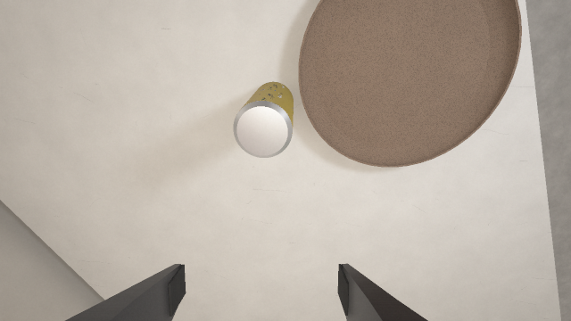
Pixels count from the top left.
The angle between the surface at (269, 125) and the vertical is 90 deg.
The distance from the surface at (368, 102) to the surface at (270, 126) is 17.4 cm.
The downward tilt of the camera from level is 66 deg.
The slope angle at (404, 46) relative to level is 0 deg.
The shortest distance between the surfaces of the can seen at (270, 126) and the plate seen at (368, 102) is 1.1 cm.
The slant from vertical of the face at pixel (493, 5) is 60 deg.
